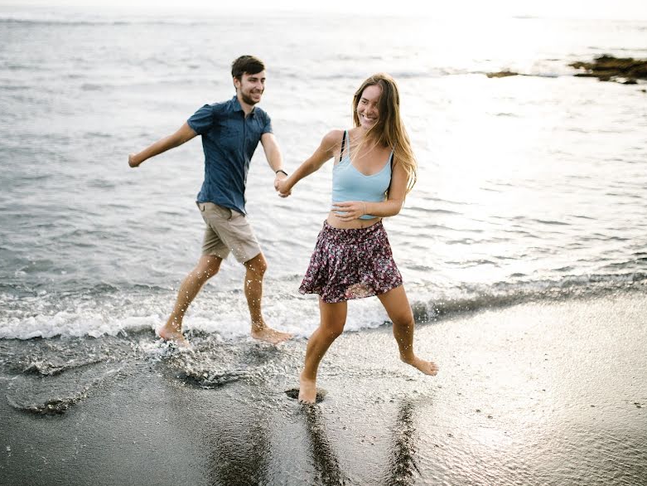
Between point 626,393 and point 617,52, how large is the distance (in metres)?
44.9

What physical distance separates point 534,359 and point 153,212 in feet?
19.7

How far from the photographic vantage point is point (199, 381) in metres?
4.20

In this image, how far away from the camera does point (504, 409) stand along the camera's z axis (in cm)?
384

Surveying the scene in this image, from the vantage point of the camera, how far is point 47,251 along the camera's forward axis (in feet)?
22.7

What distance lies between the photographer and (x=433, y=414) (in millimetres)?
3783

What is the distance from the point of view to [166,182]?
10.1 meters

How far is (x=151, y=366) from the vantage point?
14.4ft

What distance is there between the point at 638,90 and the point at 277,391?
80.7ft

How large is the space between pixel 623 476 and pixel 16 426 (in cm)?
366

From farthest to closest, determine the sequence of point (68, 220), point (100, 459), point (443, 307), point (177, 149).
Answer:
point (177, 149), point (68, 220), point (443, 307), point (100, 459)

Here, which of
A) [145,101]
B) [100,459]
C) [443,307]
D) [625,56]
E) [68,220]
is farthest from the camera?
[625,56]

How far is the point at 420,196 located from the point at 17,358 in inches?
261

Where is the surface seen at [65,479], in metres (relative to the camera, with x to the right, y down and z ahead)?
(-1.44, 1.32, 3.14)

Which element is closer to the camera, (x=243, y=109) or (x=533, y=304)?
(x=243, y=109)

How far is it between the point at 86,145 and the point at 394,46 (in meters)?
40.2

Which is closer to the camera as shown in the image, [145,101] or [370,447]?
[370,447]

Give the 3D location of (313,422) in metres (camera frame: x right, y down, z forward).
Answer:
(-0.07, 1.17, 3.70)

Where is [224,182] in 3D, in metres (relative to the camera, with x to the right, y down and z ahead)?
(-0.79, -0.48, 4.49)

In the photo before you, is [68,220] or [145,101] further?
[145,101]

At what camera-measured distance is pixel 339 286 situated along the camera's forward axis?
3.61 metres

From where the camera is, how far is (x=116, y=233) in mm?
7679

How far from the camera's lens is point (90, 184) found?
9826 mm
